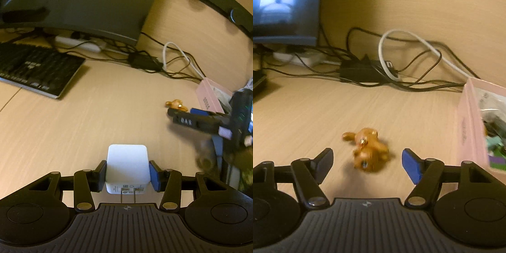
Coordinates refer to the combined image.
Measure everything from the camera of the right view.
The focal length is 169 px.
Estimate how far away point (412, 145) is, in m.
0.209
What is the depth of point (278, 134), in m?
0.218
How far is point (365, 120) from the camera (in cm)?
24.8
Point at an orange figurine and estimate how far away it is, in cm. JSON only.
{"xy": [368, 150], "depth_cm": 16.6}
